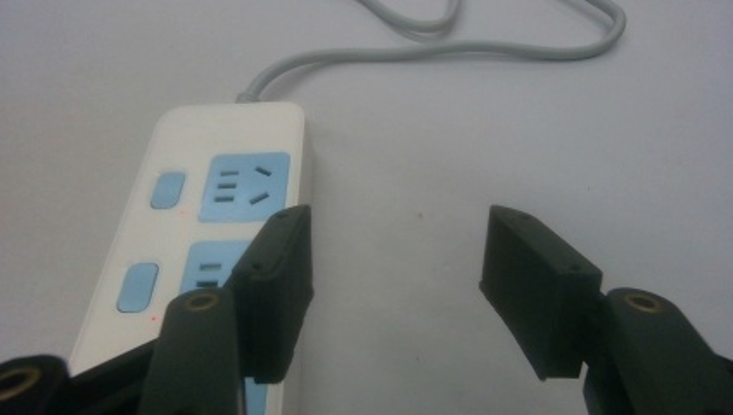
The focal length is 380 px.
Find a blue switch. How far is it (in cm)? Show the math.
Position in the image: (139, 284)
Edge pixels: (130, 312), (144, 262)
Size in pixels = sqrt((144 - 130)**2 + (312 - 262)**2) = 52 px
True size ~ 1.8 cm
Depth = focal length * true size / size in pixels = 380 * 1.8 / 52 = 13.2 cm
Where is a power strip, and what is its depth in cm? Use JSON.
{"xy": [225, 170], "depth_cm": 15.9}
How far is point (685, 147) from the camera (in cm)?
20.0
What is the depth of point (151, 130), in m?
0.210
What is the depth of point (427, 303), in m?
0.158
